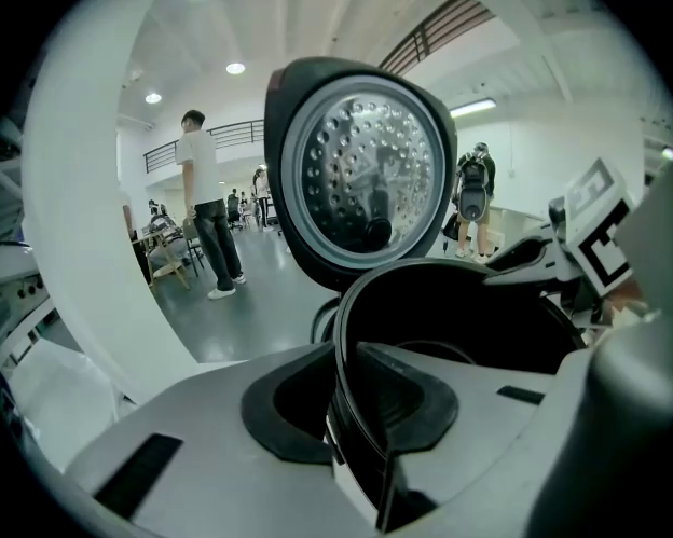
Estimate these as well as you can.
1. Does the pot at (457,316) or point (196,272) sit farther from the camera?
Point (196,272) is farther.
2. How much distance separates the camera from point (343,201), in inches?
6.7 in or so.
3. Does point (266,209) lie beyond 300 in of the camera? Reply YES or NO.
NO
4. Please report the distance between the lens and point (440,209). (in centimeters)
Point (440,209) sits about 21.9 cm away.
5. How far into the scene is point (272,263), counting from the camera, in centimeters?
Estimated at 217.3 cm.
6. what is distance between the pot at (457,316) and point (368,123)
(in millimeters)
That's roughly 250 mm.
